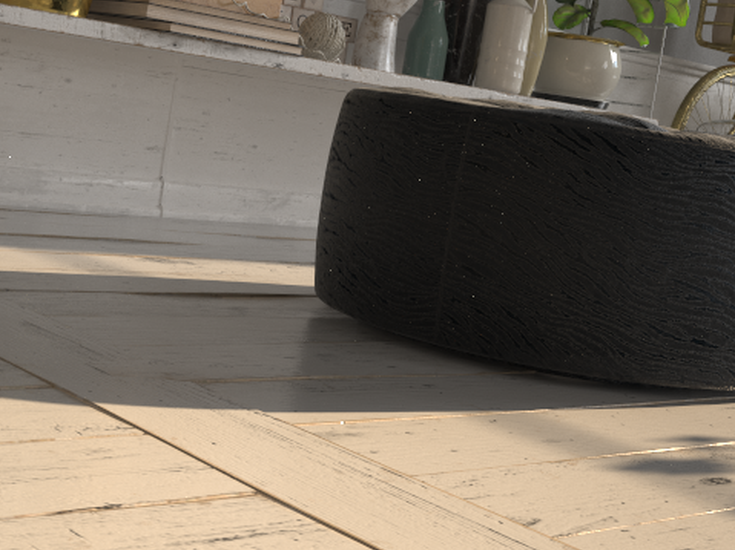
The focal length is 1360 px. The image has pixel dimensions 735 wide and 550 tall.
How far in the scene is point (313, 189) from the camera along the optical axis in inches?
130

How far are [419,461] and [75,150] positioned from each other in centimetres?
174

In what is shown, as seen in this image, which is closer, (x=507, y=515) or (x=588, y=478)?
(x=507, y=515)

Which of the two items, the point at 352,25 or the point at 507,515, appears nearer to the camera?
the point at 507,515

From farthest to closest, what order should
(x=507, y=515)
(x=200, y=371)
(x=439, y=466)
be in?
(x=200, y=371), (x=439, y=466), (x=507, y=515)

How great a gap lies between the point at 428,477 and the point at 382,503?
0.11 meters

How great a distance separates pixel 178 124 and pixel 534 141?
1.42 metres

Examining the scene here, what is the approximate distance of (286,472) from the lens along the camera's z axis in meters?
1.14

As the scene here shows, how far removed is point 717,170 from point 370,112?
470 mm

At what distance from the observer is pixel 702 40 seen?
13.3 ft

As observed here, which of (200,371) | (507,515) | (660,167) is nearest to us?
(507,515)

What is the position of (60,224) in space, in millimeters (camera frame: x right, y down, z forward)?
(-578, -95, 2529)

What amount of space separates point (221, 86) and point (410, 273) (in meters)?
1.37

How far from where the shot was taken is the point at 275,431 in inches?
49.9

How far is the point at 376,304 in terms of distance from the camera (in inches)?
72.6

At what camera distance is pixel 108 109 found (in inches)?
112

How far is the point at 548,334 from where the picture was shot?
173 cm

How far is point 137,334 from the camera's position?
1621mm

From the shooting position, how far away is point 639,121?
6.17 feet

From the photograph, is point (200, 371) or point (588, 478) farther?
point (200, 371)

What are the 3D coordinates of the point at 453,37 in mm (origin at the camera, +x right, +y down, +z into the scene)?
(211, -585, 3319)

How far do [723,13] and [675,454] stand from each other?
2.87 m

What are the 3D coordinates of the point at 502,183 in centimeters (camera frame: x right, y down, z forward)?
(17, -12, 173)
